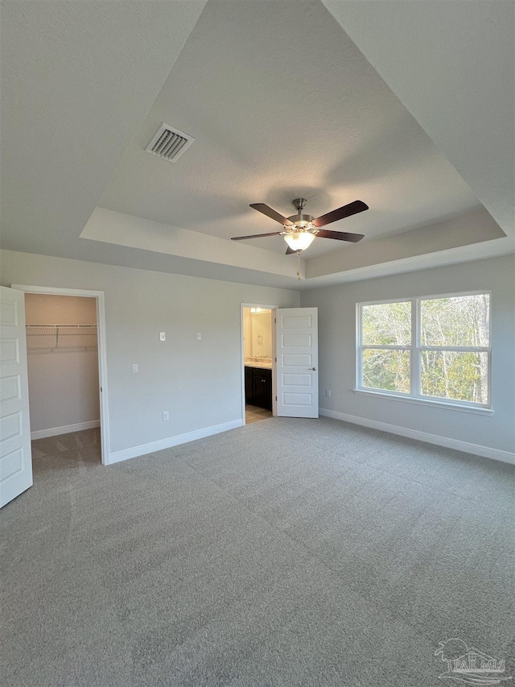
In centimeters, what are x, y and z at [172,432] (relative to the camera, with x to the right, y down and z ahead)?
(-121, 128, 409)

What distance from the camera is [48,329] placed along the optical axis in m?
4.58

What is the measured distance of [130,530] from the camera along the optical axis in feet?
7.61

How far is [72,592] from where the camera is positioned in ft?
5.82

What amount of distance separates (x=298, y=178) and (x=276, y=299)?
3.22 meters

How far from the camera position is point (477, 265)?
3.61 m

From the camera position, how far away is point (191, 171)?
7.04 ft

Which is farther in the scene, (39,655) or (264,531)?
(264,531)

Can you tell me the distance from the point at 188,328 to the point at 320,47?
3.43m

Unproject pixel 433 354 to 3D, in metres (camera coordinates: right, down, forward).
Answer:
(2.50, 0.16, 4.07)

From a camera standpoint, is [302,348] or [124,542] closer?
[124,542]

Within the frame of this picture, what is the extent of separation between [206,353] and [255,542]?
9.13 ft

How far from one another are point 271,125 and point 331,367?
426cm

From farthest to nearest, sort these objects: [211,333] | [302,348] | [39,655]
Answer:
[302,348] > [211,333] > [39,655]

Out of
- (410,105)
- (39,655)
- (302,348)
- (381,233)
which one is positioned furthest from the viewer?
(302,348)

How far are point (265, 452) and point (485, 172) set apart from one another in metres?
3.46

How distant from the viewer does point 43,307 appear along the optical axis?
4516mm

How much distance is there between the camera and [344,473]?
3180 millimetres

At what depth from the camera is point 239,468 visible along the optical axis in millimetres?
3338

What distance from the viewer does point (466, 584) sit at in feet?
5.92

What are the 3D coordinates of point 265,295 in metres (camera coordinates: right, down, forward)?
(0.14, -0.87, 5.23)

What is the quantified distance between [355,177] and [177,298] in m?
2.76

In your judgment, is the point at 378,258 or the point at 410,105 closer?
the point at 410,105
